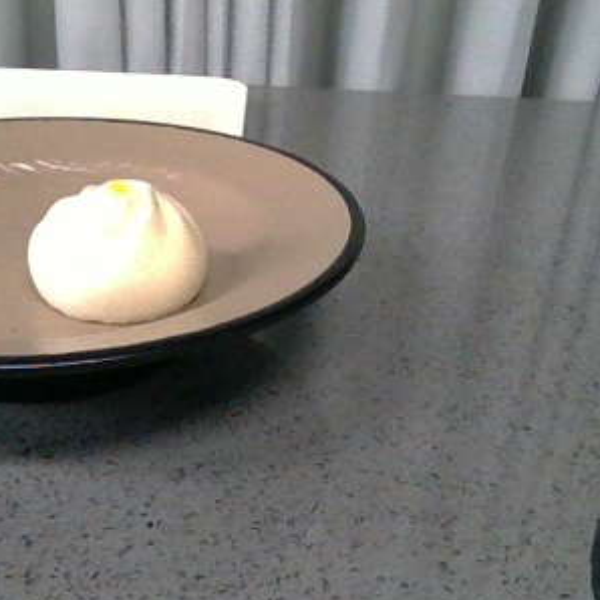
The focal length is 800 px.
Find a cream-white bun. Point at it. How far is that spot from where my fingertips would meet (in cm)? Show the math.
Where the fingertips would meet: at (247, 542), depth ≈ 10.0 cm
Cream-white bun: at (117, 250), depth ≈ 24.6 cm
Forward = object depth - fingertip depth = 24.6 - 10.0 = 14.6 cm
Right of the fingertips ≈ -2.8 cm
Down from the fingertips ≈ -5.7 cm
Straight-line distance = √(forward² + right² + down²) = √(14.6² + (-2.8)² + (-5.7)²) = 15.9 cm
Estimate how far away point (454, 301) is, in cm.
33.5
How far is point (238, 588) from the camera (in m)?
0.19
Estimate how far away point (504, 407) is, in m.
0.27
